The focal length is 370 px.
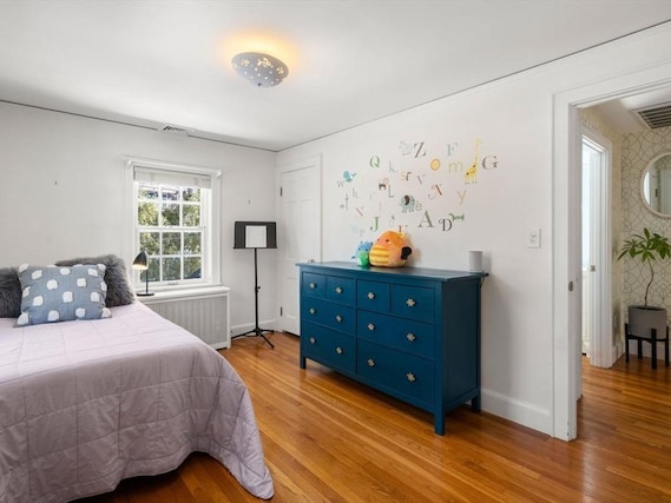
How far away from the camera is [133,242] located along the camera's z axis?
3.66 m

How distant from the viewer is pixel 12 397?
56.1 inches

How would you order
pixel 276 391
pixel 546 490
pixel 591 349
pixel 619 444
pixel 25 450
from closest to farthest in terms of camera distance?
pixel 25 450
pixel 546 490
pixel 619 444
pixel 276 391
pixel 591 349

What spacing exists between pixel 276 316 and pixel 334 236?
152cm

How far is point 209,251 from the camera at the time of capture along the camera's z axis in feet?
13.8

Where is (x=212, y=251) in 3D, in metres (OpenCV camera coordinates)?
(-1.40, 0.00, 4.20)

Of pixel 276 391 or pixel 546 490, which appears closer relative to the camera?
pixel 546 490

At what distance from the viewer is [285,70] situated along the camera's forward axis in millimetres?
2215

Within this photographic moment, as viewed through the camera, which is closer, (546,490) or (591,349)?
(546,490)

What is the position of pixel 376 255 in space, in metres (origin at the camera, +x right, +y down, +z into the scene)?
(0.34, 0.03, 3.01)

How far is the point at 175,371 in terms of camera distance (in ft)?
5.94

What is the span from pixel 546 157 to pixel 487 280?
878 millimetres

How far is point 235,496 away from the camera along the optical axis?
1727 mm

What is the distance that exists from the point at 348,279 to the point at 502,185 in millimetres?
1308

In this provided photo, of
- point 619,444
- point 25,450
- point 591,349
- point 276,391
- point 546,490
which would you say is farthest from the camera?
point 591,349

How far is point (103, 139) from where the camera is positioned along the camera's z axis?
11.3 feet

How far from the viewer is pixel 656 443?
213 cm

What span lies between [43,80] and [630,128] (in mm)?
4984

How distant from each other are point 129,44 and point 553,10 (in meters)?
2.21

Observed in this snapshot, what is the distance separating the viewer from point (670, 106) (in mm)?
2886

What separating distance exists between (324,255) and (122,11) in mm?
2679

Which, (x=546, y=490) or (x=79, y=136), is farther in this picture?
(x=79, y=136)

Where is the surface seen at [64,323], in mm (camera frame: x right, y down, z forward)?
(-1675, 444, 2291)
